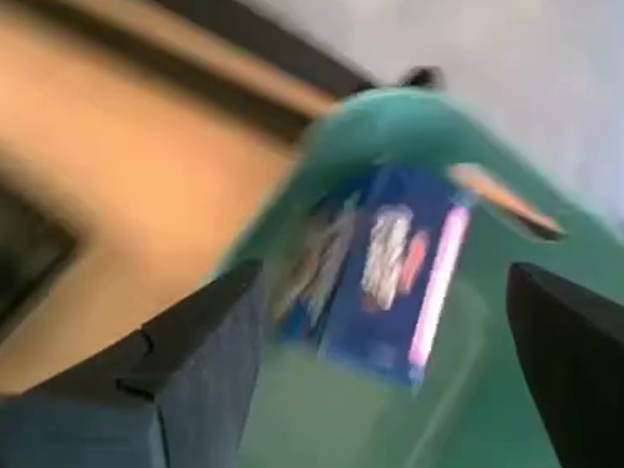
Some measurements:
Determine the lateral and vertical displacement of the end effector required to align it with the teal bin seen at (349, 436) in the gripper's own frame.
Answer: left: 0.7 centimetres, down: 17.3 centimetres
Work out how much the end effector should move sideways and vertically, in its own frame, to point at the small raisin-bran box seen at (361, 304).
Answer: left: 0.4 centimetres, down: 4.4 centimetres
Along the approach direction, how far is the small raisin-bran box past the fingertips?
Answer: 6.4 centimetres
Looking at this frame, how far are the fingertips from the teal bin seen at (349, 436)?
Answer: 22.0 centimetres
